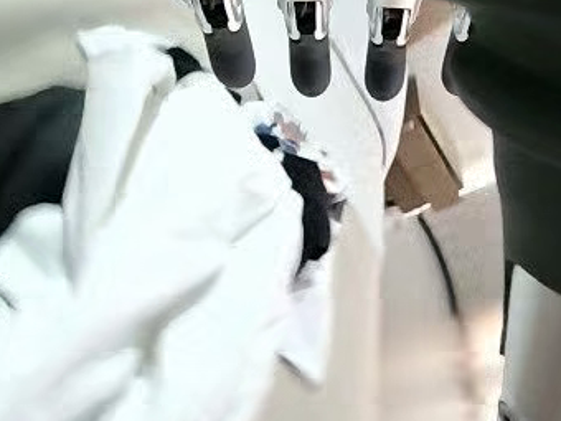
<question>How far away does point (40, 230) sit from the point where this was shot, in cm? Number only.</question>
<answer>31.9</answer>
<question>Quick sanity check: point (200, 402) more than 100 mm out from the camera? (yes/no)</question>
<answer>yes</answer>
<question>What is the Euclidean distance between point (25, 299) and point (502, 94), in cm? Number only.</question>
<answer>28.4</answer>
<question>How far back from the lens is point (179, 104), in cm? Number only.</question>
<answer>31.7</answer>
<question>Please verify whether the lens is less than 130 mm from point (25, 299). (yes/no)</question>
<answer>no</answer>
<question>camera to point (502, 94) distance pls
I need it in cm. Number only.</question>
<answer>6.6</answer>
